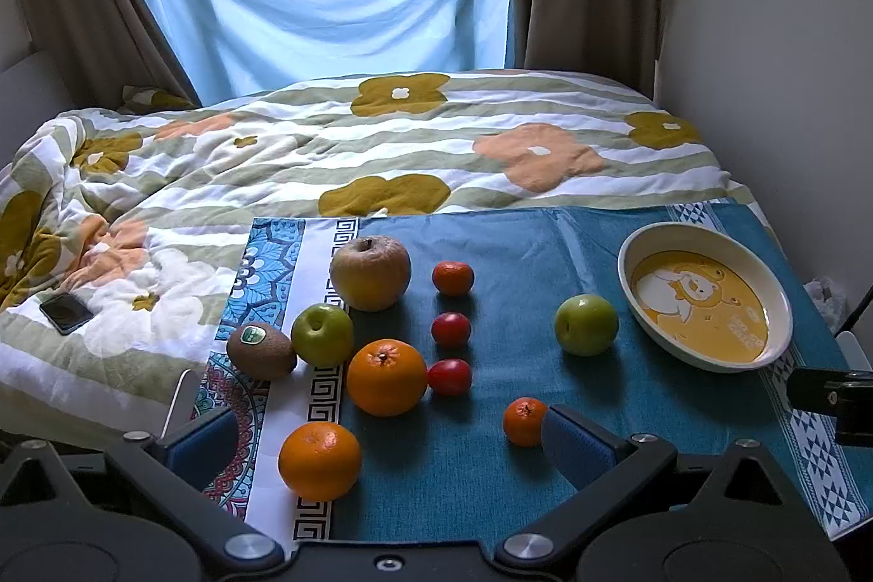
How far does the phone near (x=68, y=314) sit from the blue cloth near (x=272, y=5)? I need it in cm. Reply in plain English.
About 125.3 centimetres.
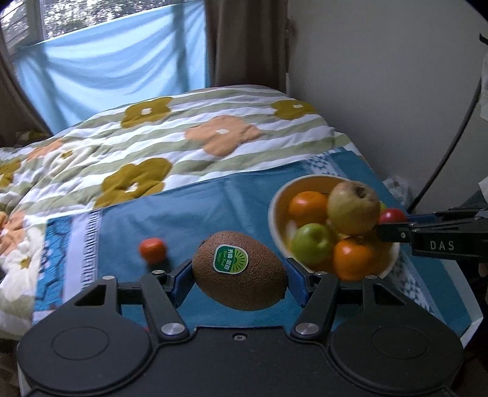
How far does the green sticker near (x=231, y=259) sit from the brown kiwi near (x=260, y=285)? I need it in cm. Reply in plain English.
About 2.1 centimetres.
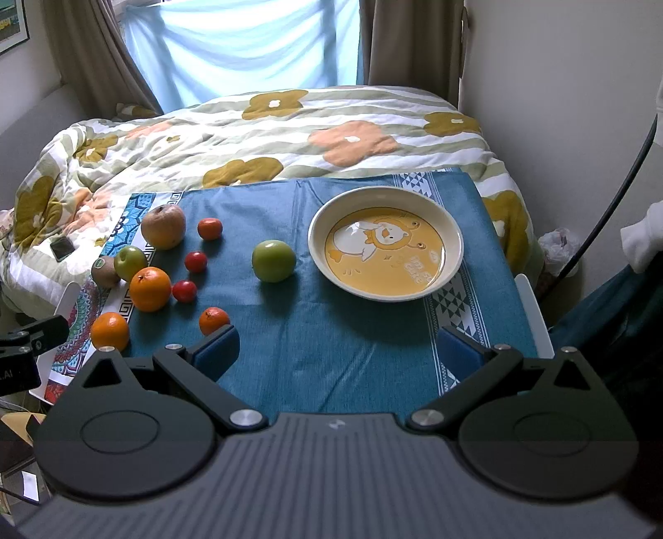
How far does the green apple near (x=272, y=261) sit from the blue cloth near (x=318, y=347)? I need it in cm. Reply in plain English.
About 11.3 centimetres.
